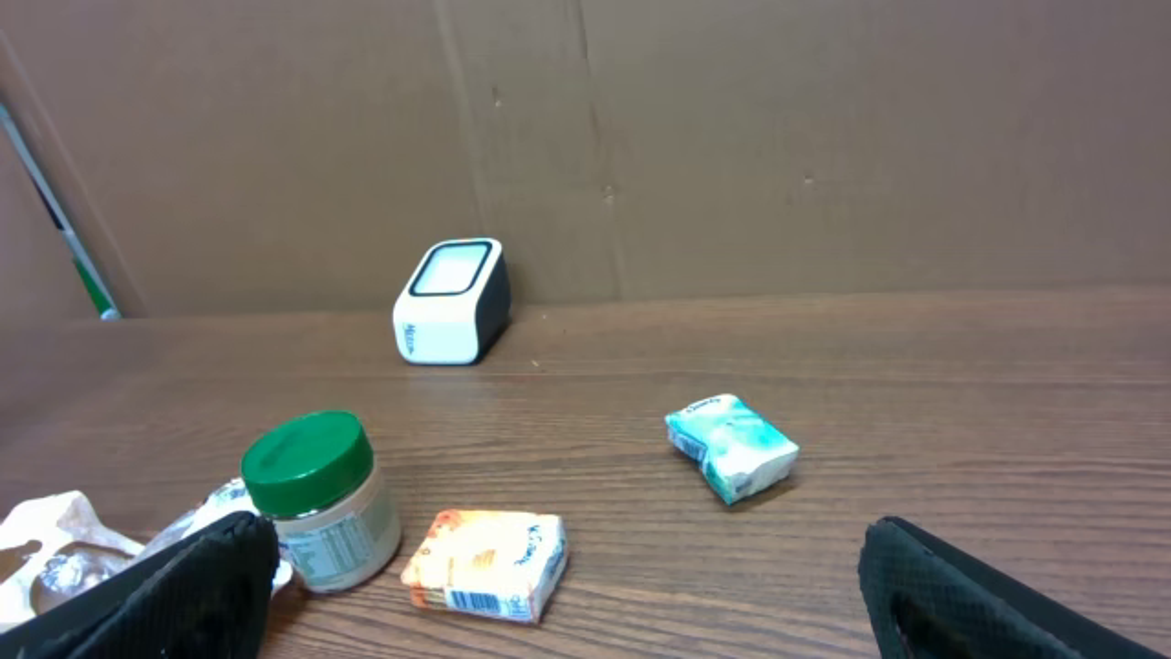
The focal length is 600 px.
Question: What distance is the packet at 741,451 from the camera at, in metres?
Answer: about 0.346 metres

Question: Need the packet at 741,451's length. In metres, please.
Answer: about 0.072 metres

